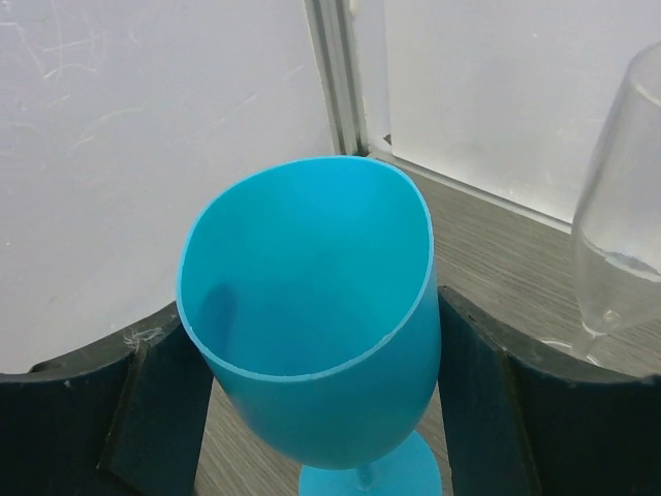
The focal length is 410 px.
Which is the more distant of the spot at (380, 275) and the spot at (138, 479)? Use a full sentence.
In this photo, of the spot at (380, 275) and the spot at (138, 479), the more distant one is the spot at (380, 275).

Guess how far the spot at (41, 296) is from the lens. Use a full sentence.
Relative to the camera, the spot at (41, 296) sits at a depth of 306mm.

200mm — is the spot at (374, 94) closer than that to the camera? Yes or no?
No

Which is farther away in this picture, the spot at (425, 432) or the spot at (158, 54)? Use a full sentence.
Of the spot at (425, 432) and the spot at (158, 54), the one with the larger depth is the spot at (158, 54).

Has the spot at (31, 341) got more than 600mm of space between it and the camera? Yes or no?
No

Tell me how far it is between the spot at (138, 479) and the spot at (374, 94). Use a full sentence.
A straight line from the spot at (138, 479) to the spot at (374, 94) would be 405mm long.

